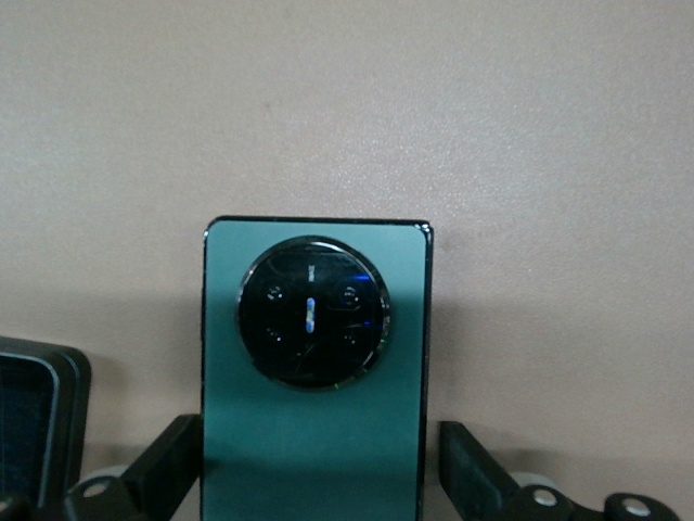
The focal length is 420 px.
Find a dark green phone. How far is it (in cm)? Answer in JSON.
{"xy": [313, 380], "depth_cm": 12.4}
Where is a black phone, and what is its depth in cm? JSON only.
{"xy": [33, 418], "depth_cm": 13.2}
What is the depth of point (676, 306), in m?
0.133
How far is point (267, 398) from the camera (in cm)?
12.7
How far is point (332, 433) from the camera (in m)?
0.127
